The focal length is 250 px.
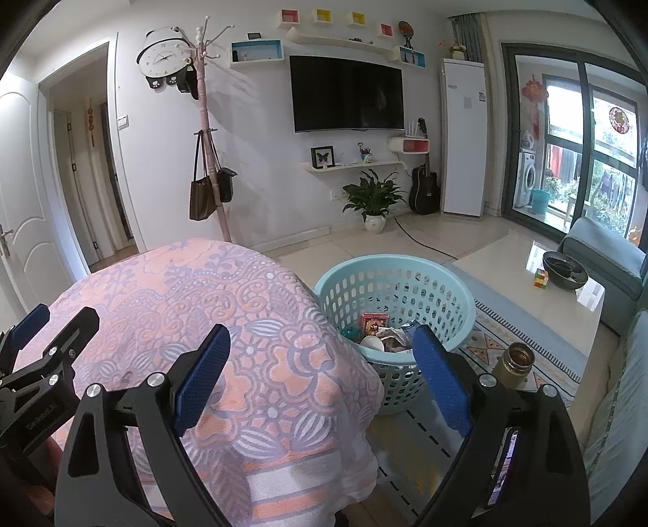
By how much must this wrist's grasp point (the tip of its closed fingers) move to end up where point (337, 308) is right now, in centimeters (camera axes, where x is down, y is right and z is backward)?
(5.2, 2.6, -35.9)

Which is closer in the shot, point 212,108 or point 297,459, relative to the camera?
point 297,459

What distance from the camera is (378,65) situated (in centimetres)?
163.1

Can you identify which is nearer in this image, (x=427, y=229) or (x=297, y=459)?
(x=297, y=459)

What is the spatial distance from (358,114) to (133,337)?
2111 millimetres

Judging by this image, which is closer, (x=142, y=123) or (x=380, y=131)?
(x=142, y=123)

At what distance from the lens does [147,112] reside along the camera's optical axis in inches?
45.30

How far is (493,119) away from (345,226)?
2102 mm

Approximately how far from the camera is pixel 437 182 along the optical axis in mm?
2435

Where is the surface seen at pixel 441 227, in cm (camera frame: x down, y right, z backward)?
(-34.2, 112.8, -219.5)

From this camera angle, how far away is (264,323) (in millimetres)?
242

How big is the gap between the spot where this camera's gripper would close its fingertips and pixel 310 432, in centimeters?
8.2

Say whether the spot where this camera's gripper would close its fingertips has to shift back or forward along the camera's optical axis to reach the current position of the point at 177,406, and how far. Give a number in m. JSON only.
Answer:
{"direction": "back", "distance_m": 0.073}

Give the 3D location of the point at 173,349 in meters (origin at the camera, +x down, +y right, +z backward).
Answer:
(0.088, -0.154, -0.212)

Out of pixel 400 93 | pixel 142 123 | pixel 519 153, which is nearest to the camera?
pixel 142 123

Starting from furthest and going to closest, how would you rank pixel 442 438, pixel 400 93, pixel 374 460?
1. pixel 400 93
2. pixel 442 438
3. pixel 374 460

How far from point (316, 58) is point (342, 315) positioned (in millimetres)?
1903

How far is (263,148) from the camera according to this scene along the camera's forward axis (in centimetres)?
167.0

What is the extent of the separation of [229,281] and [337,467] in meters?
0.253

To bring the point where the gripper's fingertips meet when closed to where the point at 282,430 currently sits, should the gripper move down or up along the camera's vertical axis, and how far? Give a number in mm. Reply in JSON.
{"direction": "down", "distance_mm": 80}

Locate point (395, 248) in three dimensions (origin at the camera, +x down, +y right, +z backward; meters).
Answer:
(-0.118, 0.564, -1.908)

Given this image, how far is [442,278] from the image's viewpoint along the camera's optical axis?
1.437ft

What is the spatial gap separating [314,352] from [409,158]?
8.174 ft

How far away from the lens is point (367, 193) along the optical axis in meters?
1.979

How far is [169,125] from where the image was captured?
4.172 ft

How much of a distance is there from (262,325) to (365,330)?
0.344m

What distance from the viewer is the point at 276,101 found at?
1534mm
